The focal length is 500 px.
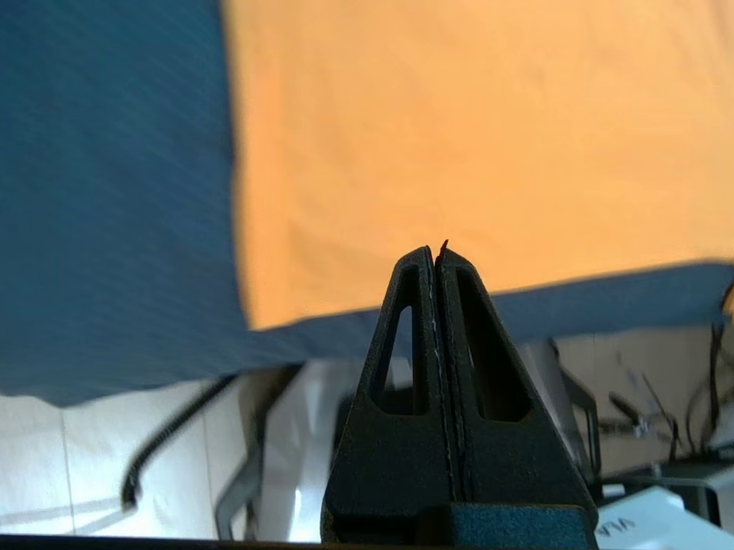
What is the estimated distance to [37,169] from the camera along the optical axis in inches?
9.79

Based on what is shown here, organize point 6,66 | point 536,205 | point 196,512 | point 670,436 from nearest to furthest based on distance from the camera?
point 6,66 < point 536,205 < point 196,512 < point 670,436

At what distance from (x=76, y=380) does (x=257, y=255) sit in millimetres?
137

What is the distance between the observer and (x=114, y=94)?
252 mm

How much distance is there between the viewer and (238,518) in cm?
64.5

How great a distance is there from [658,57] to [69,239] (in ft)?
1.30

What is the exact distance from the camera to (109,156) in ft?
0.83

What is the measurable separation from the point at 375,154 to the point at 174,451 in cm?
70.6

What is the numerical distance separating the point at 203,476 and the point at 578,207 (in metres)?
0.75

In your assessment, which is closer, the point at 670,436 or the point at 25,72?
the point at 25,72

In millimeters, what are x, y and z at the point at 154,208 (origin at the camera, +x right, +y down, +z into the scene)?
(-108, -34, 261)

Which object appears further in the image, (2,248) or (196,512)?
(196,512)

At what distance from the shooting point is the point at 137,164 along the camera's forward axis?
25.7cm

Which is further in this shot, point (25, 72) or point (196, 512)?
point (196, 512)

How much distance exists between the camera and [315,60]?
0.905 ft

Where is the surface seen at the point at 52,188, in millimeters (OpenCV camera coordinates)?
(-153, -42, 251)

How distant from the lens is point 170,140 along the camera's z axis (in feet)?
0.85

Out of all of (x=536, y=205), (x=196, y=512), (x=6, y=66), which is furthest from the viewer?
(x=196, y=512)

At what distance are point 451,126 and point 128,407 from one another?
0.71 m

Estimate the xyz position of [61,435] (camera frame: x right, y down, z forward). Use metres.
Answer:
(-0.463, 0.244, 0.773)

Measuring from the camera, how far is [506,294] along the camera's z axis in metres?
0.34

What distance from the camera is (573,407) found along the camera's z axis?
0.77m

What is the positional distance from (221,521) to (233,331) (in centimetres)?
44.3
